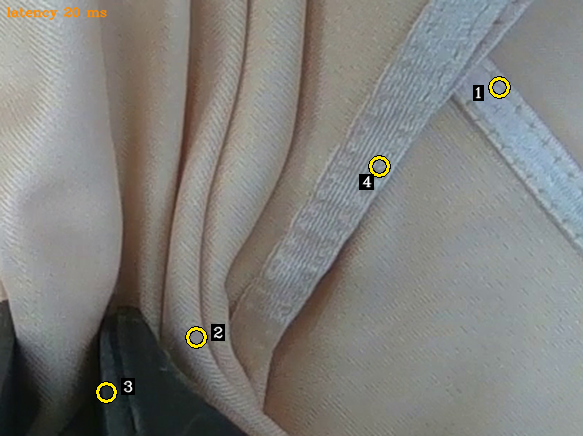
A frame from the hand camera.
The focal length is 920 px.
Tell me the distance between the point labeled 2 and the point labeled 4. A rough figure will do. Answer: 38 mm
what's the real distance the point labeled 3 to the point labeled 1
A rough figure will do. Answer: 78 mm
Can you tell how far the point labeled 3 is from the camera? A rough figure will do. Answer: 104 mm
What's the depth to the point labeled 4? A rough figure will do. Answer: 146 mm
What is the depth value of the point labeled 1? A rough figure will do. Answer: 148 mm
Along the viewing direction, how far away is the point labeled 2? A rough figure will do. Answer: 140 mm
